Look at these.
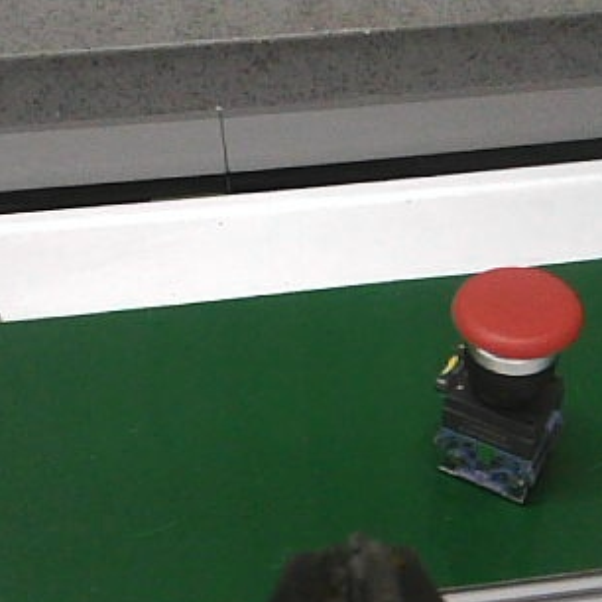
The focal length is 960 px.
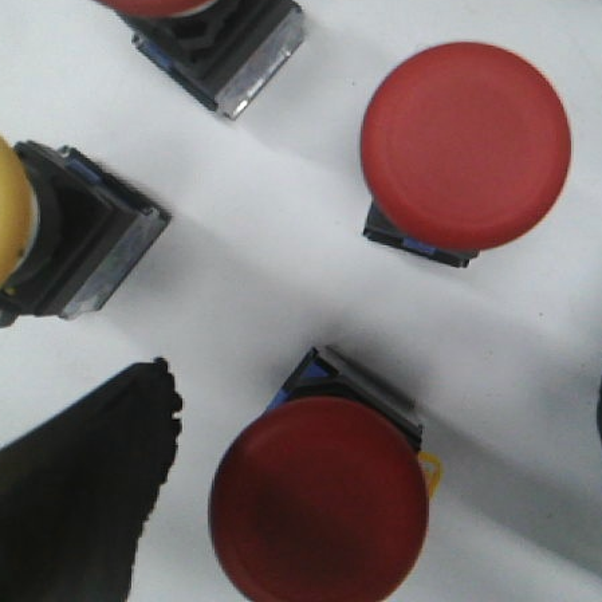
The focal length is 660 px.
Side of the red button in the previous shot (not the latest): right.
